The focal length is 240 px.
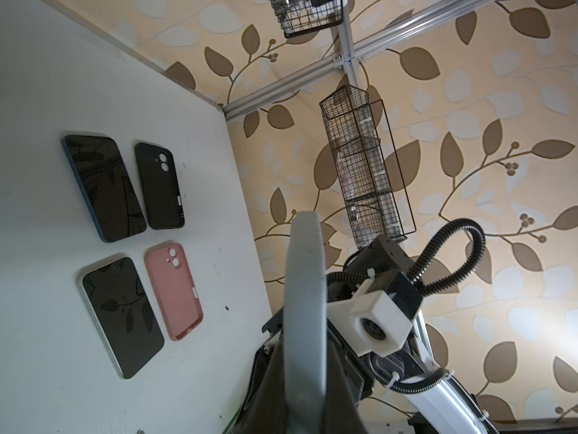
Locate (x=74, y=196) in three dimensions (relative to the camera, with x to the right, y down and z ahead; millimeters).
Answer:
(-287, -26, 345)

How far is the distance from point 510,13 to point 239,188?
0.83 m

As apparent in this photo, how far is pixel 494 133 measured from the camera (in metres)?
0.58

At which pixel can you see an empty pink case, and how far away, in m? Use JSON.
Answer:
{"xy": [174, 292], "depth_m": 0.445}

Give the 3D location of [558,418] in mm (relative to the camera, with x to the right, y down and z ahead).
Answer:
(664, 464, 547)

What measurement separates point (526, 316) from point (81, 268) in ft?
2.99

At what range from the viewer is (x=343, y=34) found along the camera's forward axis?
0.58 m

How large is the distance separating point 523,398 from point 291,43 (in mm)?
1026

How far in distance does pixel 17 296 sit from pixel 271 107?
27.79 inches

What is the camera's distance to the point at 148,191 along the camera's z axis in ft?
1.46

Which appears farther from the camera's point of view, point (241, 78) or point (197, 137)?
point (241, 78)

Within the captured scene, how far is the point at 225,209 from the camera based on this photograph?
651 mm

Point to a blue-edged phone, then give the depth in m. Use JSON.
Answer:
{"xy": [104, 188], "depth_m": 0.376}

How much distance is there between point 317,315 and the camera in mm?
63

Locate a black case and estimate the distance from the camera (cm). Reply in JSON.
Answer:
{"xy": [160, 185], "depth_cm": 47.3}

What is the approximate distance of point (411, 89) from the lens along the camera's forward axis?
64.6 cm

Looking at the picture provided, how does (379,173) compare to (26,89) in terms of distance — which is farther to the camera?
(379,173)

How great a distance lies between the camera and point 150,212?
0.44 m

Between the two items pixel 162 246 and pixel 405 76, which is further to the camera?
pixel 405 76

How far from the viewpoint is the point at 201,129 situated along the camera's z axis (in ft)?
2.12
